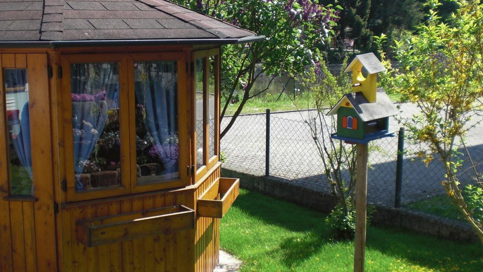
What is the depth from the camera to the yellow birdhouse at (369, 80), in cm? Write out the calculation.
Edges: (370, 52), (370, 102)
Real size parallel to the image plane ≈ 36.1 cm
Apparent size = 102 − 52 = 50 px
Focal length ≈ 600 px
Distance = focal length × real size ÷ apparent size = 600 × 36.1 ÷ 50 = 433.2 cm
